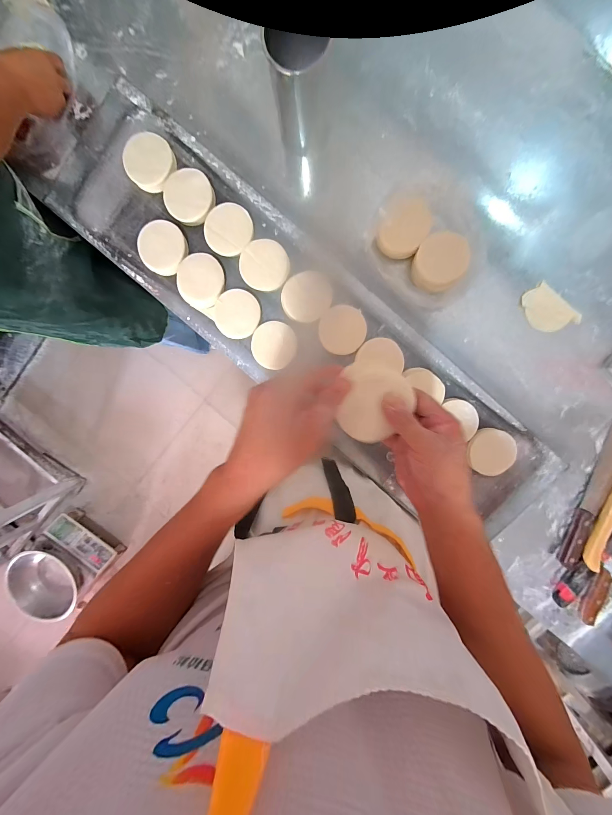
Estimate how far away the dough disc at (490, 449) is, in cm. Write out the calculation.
Edges: (468, 452), (517, 452)
True size ≈ 9.5 cm
Size in pixels = 517 - 468 = 49 px
Focal length ≈ 300 px
Depth = focal length × true size / size in pixels = 300 × 9.5 / 49 = 58.2 cm
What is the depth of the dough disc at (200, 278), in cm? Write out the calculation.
Edges: (201, 252), (201, 311)
True size ≈ 10.7 cm
Size in pixels = 311 - 252 = 59 px
Depth = focal length × true size / size in pixels = 300 × 10.7 / 59 = 54.4 cm
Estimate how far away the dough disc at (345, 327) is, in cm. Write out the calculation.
Edges: (342, 304), (342, 356)
True size ≈ 9.6 cm
Size in pixels = 356 - 304 = 52 px
Depth = focal length × true size / size in pixels = 300 × 9.6 / 52 = 55.4 cm
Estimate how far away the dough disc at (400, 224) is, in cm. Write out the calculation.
Edges: (403, 196), (403, 260)
True size ≈ 11.3 cm
Size in pixels = 260 - 196 = 64 px
Depth = focal length × true size / size in pixels = 300 × 11.3 / 64 = 53.0 cm
